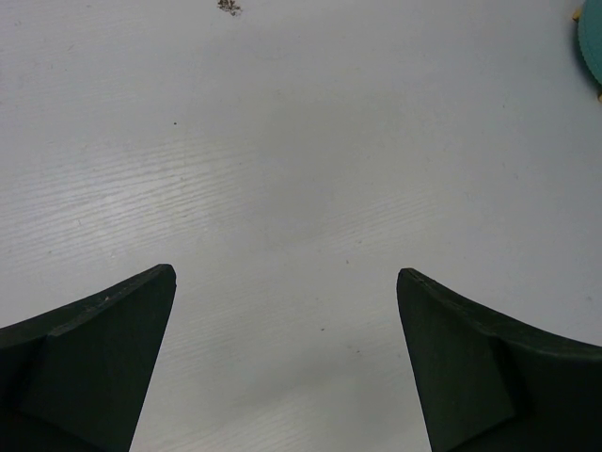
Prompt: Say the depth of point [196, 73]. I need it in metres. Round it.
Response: 0.31 m

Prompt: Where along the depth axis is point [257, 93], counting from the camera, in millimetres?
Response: 312 mm

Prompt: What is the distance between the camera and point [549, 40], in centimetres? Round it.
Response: 36 cm

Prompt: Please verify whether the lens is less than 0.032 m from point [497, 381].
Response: Nope

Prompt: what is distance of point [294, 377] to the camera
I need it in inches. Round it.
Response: 11 in

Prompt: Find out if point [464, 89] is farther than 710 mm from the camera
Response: Nope

